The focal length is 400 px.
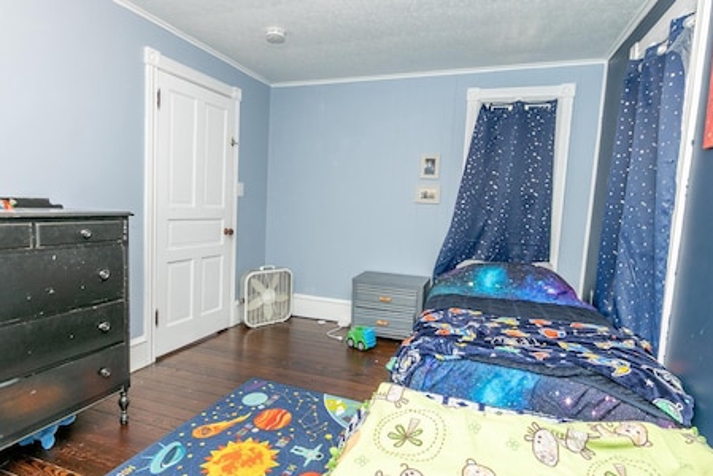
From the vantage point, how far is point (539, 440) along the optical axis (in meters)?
1.18

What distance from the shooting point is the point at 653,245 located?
1835mm

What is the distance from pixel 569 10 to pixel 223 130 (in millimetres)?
2648

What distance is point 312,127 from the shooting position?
3.95 meters

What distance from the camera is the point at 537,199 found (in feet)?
10.7

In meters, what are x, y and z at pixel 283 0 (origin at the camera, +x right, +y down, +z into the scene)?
(-0.43, -1.41, 2.35)

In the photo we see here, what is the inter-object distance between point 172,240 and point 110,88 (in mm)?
1098

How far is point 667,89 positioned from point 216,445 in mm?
2646

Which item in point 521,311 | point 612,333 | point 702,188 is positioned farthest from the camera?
point 521,311

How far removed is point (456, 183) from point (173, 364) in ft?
8.86

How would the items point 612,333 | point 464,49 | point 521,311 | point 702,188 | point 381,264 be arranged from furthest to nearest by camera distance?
1. point 381,264
2. point 464,49
3. point 521,311
4. point 612,333
5. point 702,188

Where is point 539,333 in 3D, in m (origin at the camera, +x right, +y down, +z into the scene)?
(0.93, 0.49, 2.01)

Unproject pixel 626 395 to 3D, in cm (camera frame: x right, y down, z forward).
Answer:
(103, 60, 152)

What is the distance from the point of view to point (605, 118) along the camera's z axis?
9.92 ft

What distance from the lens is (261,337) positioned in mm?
3462

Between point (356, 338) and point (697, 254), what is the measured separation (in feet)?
7.49

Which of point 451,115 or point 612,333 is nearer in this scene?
point 612,333

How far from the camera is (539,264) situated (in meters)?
3.31

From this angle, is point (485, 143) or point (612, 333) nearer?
point (612, 333)

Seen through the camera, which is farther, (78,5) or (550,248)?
(550,248)

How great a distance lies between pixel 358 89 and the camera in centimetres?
378

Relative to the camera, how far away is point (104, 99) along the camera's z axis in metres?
2.39

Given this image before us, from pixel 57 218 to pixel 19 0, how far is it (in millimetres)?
1187
